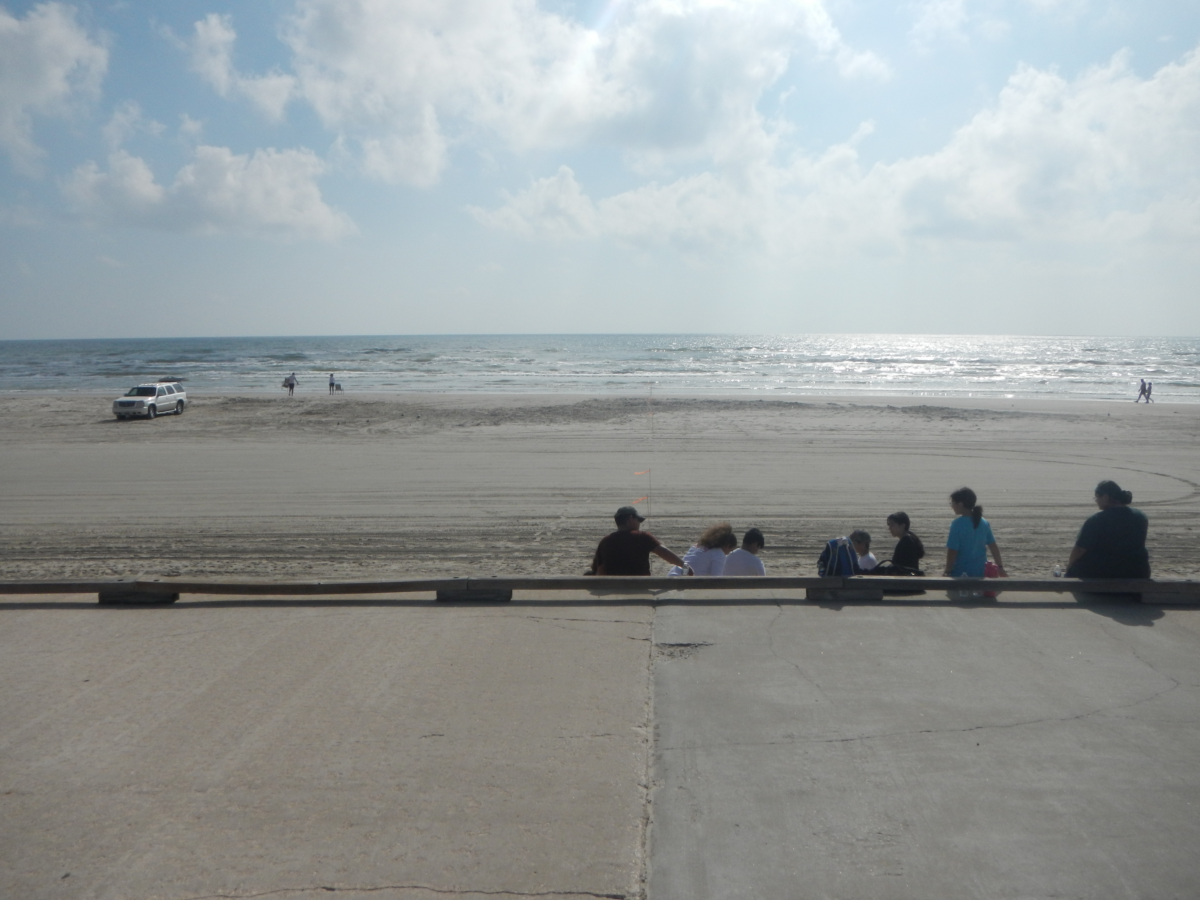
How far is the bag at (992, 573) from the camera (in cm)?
845.0
